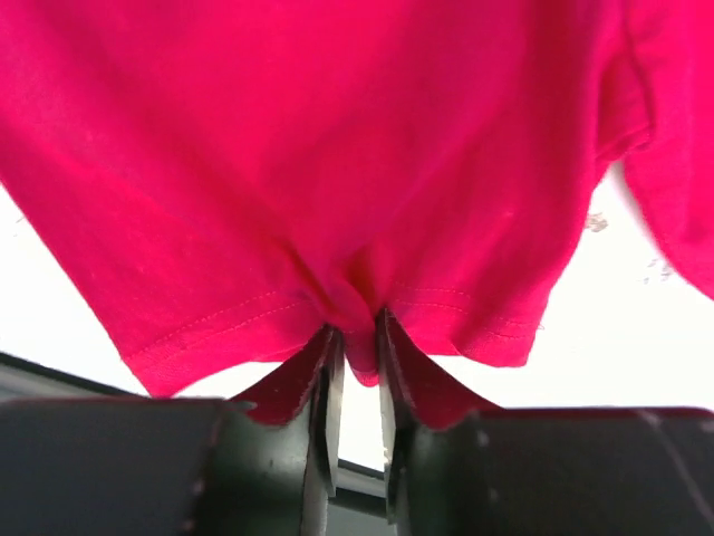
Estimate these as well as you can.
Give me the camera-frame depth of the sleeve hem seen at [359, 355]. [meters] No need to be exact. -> approx. 0.14 m
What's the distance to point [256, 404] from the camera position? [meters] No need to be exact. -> approx. 0.07 m
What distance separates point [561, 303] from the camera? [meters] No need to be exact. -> approx. 0.15 m
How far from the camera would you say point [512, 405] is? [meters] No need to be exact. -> approx. 0.18 m
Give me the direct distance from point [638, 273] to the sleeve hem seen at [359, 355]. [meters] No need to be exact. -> approx. 0.10 m
